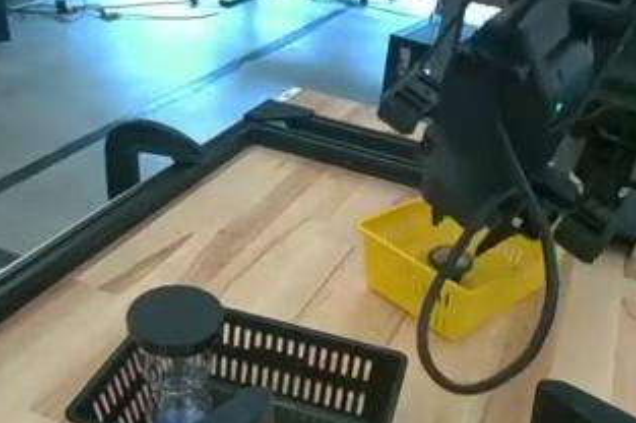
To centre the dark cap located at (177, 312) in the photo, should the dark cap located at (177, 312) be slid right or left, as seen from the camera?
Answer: right
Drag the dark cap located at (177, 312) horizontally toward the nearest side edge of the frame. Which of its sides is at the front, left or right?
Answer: left
